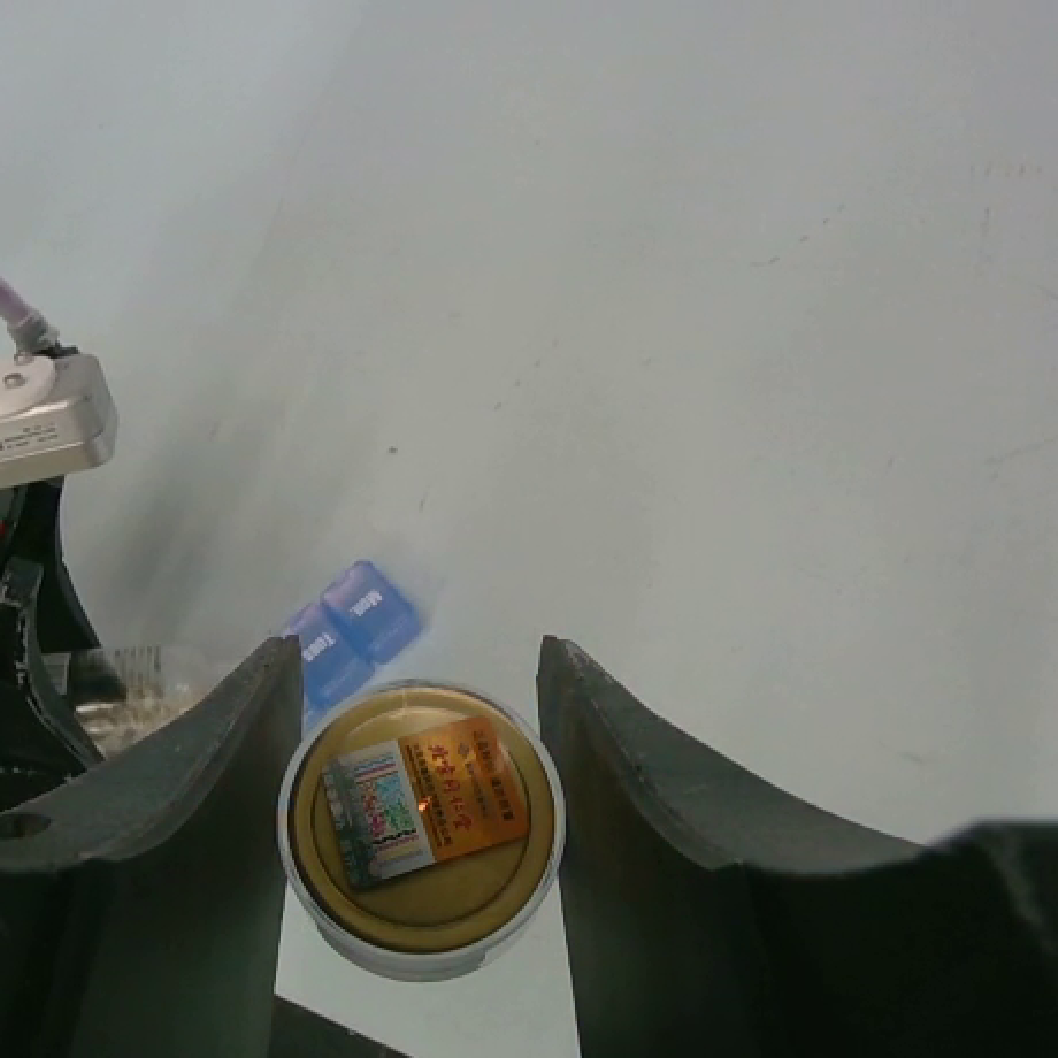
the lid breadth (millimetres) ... 34
